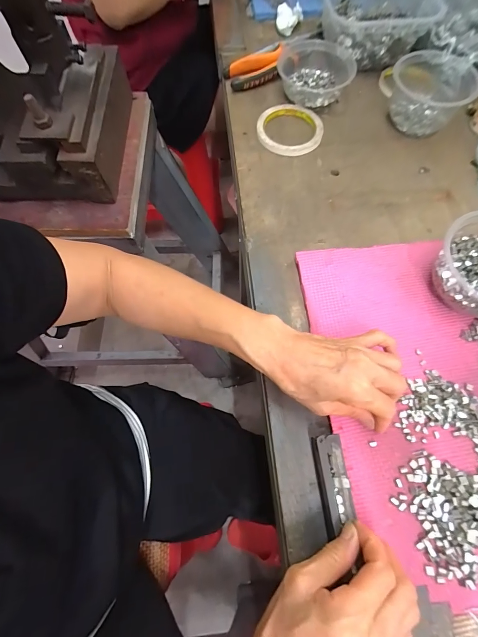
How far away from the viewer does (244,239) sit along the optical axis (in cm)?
41.2

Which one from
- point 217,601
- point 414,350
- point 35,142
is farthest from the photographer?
point 217,601

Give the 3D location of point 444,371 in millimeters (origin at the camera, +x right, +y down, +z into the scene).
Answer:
(218, 56, 329)

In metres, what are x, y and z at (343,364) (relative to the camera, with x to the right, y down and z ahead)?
(0.088, 0.038, 0.261)

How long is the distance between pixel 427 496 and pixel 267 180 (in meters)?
0.417

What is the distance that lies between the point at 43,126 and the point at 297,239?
13.66 inches

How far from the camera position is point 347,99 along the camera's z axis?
1.662 ft

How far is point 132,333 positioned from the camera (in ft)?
3.743

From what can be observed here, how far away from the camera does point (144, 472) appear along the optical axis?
0.426m

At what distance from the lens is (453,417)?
12.07 inches

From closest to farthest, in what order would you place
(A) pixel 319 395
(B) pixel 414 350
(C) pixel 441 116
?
(A) pixel 319 395, (B) pixel 414 350, (C) pixel 441 116

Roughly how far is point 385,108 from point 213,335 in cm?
47.3

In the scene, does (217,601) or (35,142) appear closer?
(35,142)

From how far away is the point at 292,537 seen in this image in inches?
11.21

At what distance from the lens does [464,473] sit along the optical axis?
28.7 cm

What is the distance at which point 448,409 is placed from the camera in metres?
0.308

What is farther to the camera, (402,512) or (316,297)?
(316,297)

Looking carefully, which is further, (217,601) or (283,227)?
(217,601)

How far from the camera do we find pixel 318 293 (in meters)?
0.364

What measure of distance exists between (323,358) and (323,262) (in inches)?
5.95

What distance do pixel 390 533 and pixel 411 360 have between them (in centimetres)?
16.5

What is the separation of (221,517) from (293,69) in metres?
0.728

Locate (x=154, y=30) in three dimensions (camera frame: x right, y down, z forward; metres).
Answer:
(-0.176, -0.600, 0.659)
